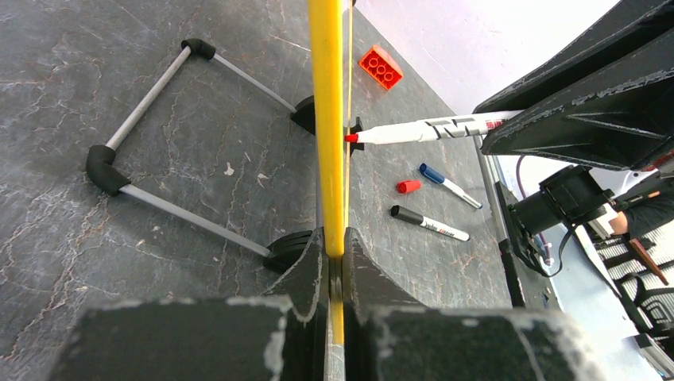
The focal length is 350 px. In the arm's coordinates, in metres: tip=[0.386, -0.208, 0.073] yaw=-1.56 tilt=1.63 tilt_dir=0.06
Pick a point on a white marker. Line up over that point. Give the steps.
White marker: pixel (427, 130)
Going straight down, the gripper lands at: (261, 294)
Offset right in the picture ~ 0.014 m
Offset up in the picture ~ 0.036 m
Picture right, in the arm's axes = (cos(yaw), sin(yaw)) = (cos(-1.56), sin(-1.56)) = (0.011, -1.000)
Picture up, in the arm's axes = (-sin(yaw), cos(yaw)) = (1.000, 0.011)
Move = offset right * picture right + offset up * picture up = 0.014 * (0.011, -1.000) + 0.036 * (1.000, 0.011) = (0.036, -0.014) m
Target = tip + move = (0.386, -0.208) + (0.036, -0.014) = (0.422, -0.222) m
Length of the move = sqrt(0.036**2 + (-0.014)**2) = 0.039 m
Lined up before moving (within 0.02 m)? 0.039 >= 0.02, so no
